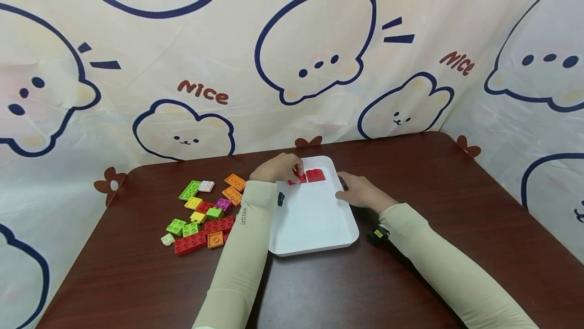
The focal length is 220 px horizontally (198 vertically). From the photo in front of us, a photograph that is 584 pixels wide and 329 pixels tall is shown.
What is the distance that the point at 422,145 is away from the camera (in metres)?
0.673

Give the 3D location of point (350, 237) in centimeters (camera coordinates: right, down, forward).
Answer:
(11.2, 16.9, 45.6)

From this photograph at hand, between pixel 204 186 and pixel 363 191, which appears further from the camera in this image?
pixel 204 186

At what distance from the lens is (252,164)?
65.5cm

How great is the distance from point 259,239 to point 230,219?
13.3 cm

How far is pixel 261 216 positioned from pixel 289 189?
0.169m

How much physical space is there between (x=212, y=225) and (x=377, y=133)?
0.535m

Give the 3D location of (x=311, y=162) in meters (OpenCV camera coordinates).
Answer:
(0.040, -0.006, 0.592)

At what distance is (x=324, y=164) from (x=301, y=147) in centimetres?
13.1

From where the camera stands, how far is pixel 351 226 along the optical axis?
0.458m

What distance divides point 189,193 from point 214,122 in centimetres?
21.3

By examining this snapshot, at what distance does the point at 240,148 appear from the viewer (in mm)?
655

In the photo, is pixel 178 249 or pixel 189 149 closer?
pixel 178 249

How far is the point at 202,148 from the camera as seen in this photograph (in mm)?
629

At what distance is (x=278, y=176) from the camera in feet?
1.539

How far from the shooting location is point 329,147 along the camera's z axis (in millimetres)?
702

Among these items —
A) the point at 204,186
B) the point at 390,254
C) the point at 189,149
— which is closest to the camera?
the point at 390,254

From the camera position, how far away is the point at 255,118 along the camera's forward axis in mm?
571

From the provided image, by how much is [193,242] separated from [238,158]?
302 millimetres

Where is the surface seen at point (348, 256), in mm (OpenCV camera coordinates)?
(101, 203, 436)

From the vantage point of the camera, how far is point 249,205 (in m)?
0.410

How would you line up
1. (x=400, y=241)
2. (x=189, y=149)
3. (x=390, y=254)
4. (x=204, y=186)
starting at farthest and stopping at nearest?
(x=189, y=149)
(x=204, y=186)
(x=390, y=254)
(x=400, y=241)
